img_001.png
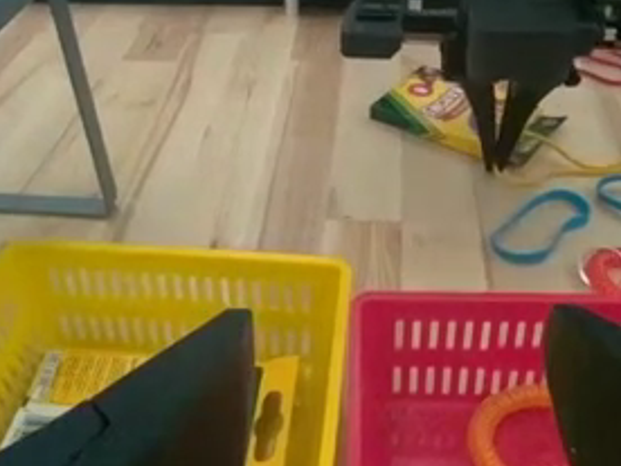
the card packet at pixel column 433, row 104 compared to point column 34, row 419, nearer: Point column 34, row 419.
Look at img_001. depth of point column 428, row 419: 31.0cm.
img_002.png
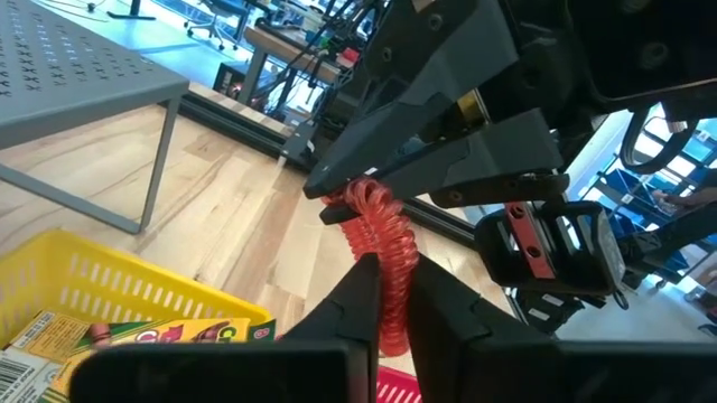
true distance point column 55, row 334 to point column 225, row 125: 44.2cm.
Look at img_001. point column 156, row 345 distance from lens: 34.2cm.
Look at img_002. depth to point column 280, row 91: 281.0cm.
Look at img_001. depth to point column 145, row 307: 33.1cm.
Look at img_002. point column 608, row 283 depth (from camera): 13.9cm.
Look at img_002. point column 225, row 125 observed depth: 60.4cm.
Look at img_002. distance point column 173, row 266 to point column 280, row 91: 269.6cm.
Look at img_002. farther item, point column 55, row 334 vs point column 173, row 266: Point column 173, row 266.
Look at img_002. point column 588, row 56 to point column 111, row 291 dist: 29.2cm.
